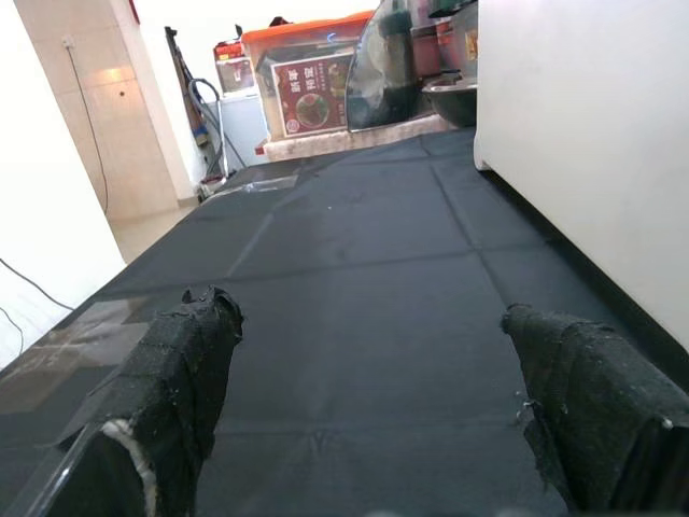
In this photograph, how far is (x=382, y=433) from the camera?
8.41 inches

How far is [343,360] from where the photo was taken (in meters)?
0.270

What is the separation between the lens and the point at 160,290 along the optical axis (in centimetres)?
40.9

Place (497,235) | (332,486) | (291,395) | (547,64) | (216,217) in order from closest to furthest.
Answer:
1. (332,486)
2. (291,395)
3. (547,64)
4. (497,235)
5. (216,217)

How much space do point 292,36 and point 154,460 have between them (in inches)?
41.24

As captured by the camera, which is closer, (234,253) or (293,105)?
(234,253)

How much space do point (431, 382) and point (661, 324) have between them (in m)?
0.122

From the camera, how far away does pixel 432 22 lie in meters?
0.979

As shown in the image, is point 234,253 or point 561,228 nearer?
point 561,228

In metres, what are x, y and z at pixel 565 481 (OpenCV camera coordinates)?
(0.038, 0.040, 0.078)

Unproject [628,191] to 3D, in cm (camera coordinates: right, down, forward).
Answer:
(15.1, -3.7, 23.7)

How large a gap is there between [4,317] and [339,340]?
1381 mm

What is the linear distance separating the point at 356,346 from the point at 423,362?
0.046 meters

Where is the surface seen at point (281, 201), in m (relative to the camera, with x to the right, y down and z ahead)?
(-0.093, -0.078, 0.595)

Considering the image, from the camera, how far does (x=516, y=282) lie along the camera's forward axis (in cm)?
31.5

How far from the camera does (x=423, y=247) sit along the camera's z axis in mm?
396

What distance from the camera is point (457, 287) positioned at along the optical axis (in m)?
0.324

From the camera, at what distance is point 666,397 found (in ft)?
0.202

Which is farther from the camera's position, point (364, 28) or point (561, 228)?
point (364, 28)

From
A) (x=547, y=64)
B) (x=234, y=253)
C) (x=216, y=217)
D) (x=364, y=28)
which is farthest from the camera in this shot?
(x=364, y=28)

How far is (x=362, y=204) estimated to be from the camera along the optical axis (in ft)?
1.738

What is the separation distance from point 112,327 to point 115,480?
345 mm

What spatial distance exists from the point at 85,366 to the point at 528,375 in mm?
322
